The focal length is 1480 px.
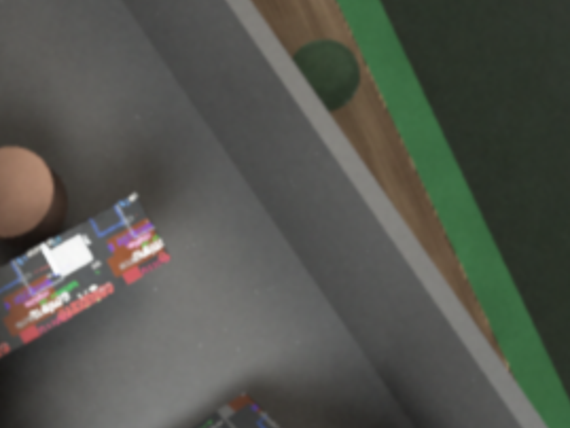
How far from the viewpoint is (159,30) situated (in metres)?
0.836

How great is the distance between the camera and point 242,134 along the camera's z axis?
804mm

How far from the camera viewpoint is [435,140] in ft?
5.829

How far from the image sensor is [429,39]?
1.683 metres

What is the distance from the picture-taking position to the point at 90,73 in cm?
87.4
